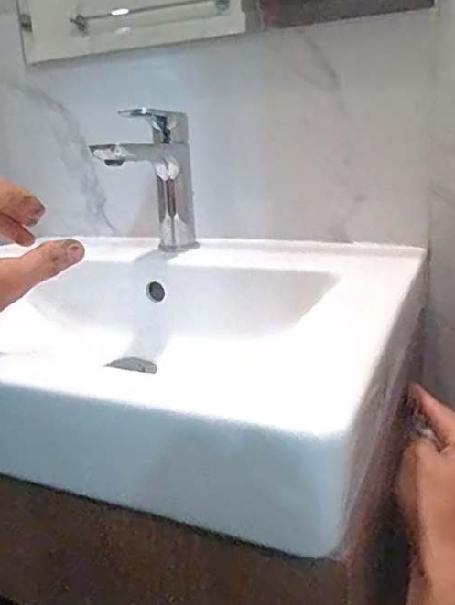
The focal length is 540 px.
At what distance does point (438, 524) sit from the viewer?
0.36 m

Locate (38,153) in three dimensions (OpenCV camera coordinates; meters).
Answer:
(-0.268, -0.212, 0.761)

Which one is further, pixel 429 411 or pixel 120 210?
pixel 120 210

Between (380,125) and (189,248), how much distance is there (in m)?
0.25

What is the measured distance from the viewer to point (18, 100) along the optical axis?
75.9 cm

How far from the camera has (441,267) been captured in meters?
0.59

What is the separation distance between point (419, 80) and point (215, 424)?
47.8 centimetres

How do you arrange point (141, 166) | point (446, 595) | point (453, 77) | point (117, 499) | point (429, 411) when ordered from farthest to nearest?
point (141, 166)
point (453, 77)
point (429, 411)
point (446, 595)
point (117, 499)

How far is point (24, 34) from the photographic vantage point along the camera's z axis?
75.5 centimetres

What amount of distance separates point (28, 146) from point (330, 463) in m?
0.69

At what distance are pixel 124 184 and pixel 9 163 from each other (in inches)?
7.45

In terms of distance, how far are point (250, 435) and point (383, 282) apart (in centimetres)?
32.9

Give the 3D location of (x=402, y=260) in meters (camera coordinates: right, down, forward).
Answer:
(0.172, -0.042, 0.535)

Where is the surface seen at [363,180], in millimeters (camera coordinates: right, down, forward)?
(154, -139, 609)

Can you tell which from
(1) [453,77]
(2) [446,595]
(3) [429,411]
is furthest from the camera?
(1) [453,77]

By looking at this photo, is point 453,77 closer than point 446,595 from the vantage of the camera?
No

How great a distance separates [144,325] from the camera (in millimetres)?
629

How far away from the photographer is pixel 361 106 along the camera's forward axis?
23.10 inches

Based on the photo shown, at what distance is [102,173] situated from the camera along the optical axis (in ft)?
2.41

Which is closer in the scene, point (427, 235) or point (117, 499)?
point (117, 499)

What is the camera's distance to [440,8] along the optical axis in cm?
53.4

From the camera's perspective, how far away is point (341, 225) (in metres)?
0.62

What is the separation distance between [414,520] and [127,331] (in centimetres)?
37.5
